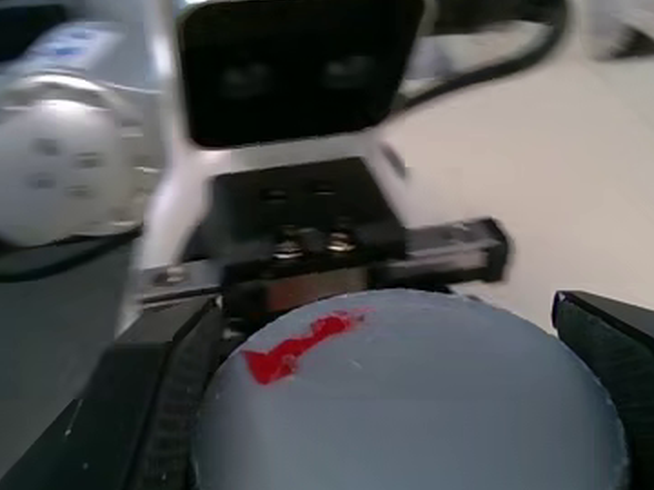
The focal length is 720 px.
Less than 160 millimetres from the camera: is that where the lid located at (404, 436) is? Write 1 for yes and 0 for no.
1
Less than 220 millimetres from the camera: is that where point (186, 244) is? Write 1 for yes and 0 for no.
1
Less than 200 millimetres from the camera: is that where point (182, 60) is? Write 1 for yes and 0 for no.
1
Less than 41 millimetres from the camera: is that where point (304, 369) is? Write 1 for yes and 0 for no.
0
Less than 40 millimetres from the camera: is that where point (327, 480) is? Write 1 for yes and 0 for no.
0
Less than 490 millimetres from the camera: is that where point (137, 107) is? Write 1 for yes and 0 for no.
1
